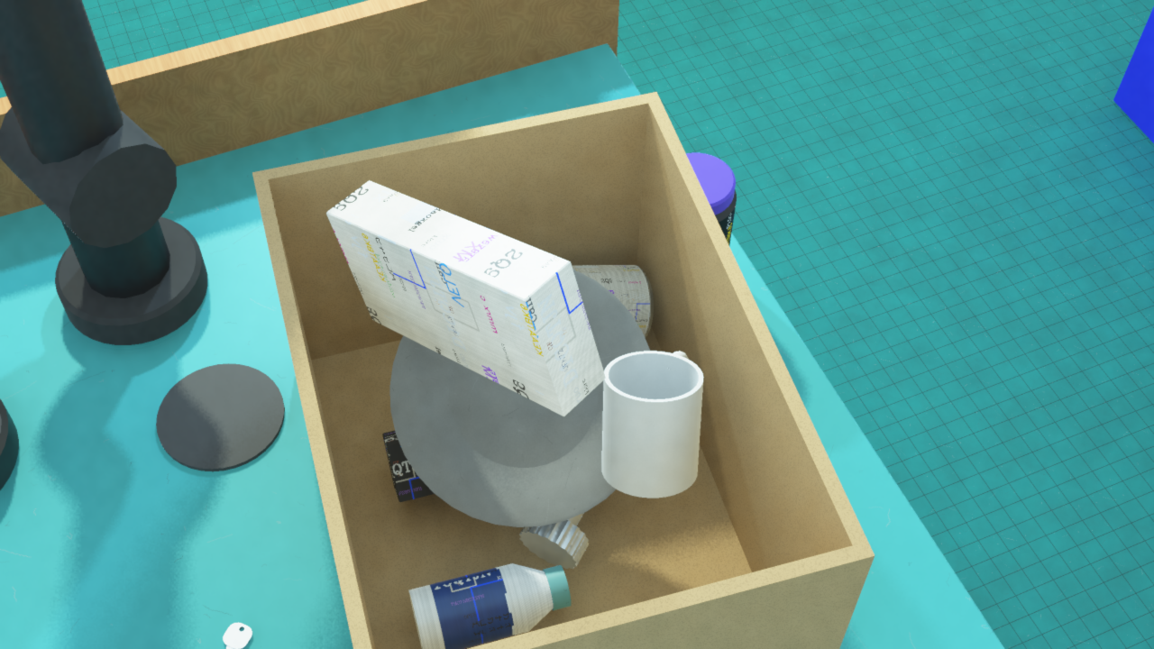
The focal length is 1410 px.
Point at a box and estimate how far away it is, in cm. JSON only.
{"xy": [471, 295], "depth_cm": 86.5}
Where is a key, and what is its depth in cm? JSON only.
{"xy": [237, 636], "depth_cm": 101.2}
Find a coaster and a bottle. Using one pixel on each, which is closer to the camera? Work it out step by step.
Coaster: pixel (220, 417), depth ≈ 112.4 cm
Bottle: pixel (487, 605), depth ≈ 97.8 cm
Compare the depths: 97.8 < 112.4
Closer: bottle
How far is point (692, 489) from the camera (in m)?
1.090
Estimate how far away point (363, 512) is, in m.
1.074
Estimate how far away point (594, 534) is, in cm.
106.5
